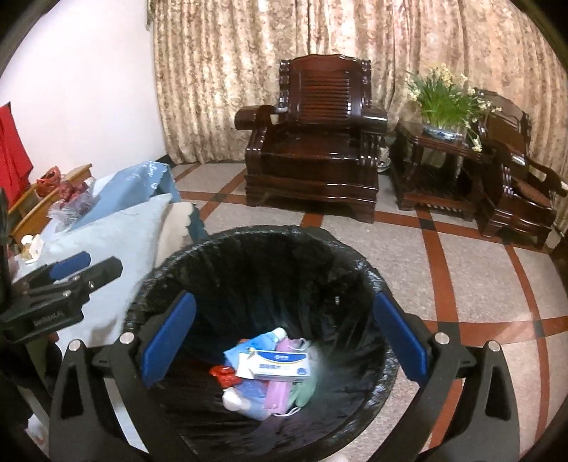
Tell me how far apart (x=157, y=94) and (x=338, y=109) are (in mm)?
2023

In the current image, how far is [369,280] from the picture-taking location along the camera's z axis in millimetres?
247

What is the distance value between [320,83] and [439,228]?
50.82 inches

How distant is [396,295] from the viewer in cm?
77.6

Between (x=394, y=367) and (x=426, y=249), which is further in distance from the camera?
(x=426, y=249)

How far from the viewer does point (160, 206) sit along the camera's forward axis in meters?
0.437

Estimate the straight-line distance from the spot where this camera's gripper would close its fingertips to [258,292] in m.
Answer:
0.267

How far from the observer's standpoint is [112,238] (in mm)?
393

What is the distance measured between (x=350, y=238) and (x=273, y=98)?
1.393m

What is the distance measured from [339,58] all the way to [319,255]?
162.2 centimetres

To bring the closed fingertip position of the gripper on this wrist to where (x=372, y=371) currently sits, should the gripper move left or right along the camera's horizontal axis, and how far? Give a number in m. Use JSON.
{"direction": "right", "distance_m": 0.092}

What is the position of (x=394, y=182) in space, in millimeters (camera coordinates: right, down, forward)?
(805, -371, 1439)

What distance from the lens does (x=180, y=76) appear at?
1637mm

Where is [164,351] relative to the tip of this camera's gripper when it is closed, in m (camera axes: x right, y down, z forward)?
(-0.055, 0.016, -0.054)

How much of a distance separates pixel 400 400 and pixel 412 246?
0.766 meters

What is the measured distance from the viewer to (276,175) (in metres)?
1.219

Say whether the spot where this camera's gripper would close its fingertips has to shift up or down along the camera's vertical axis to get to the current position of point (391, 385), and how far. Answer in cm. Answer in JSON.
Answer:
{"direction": "down", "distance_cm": 10.6}

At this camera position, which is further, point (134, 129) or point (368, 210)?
point (134, 129)

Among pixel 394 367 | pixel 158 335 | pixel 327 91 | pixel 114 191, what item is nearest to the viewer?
pixel 158 335

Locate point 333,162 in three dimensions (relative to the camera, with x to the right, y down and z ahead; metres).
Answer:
(0.250, -0.363, 1.065)

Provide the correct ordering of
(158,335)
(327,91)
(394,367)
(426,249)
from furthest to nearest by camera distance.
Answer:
1. (327,91)
2. (426,249)
3. (394,367)
4. (158,335)

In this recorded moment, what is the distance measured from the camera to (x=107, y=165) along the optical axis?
1483 mm

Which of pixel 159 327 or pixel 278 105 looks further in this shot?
pixel 278 105

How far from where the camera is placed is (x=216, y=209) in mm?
1414

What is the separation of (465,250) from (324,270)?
113.7 centimetres

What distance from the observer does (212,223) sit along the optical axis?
128.4 cm

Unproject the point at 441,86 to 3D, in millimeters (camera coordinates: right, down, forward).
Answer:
(832, -778, 734)
